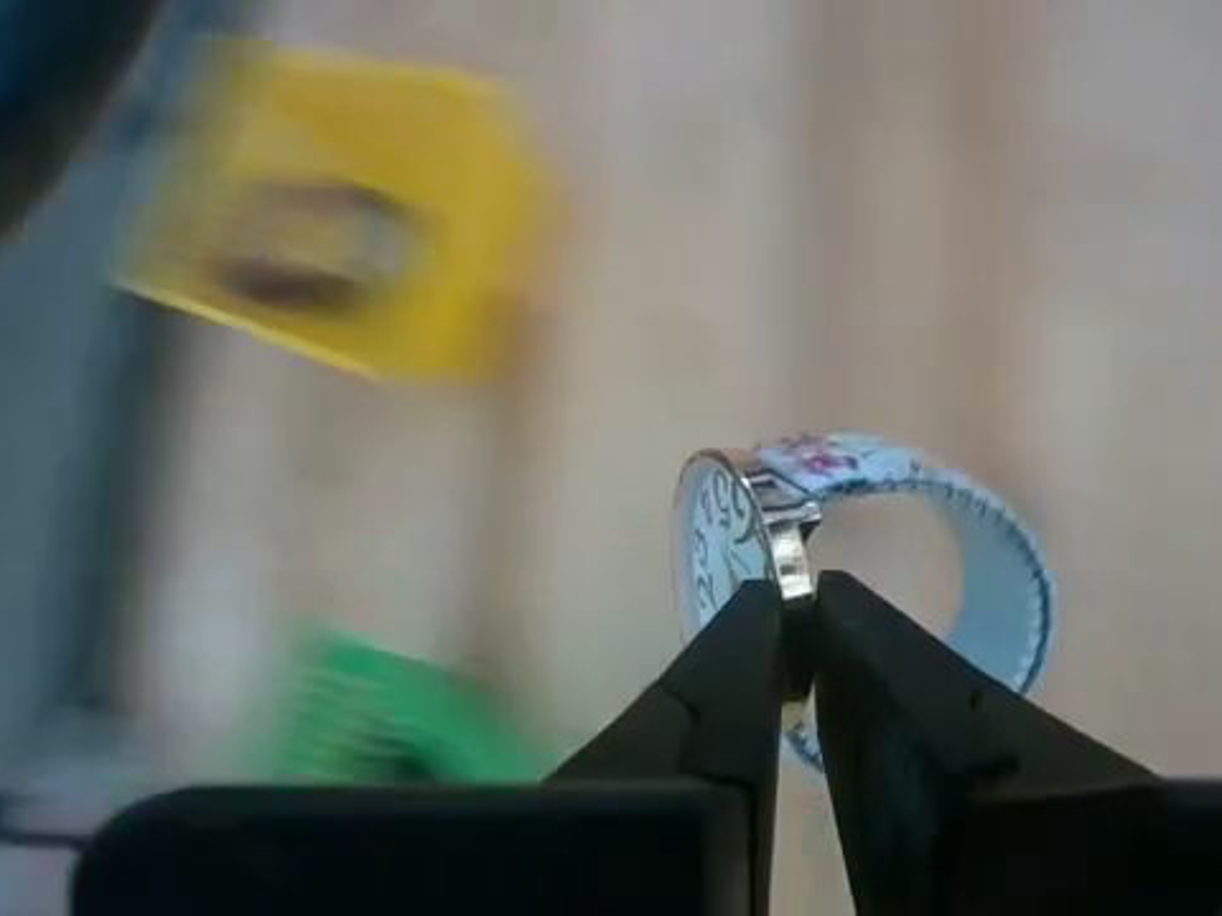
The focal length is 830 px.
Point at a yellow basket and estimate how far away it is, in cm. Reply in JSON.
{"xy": [339, 232], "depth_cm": 32.2}
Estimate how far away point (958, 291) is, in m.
0.268
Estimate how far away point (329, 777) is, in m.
0.284
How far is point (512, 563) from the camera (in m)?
0.315
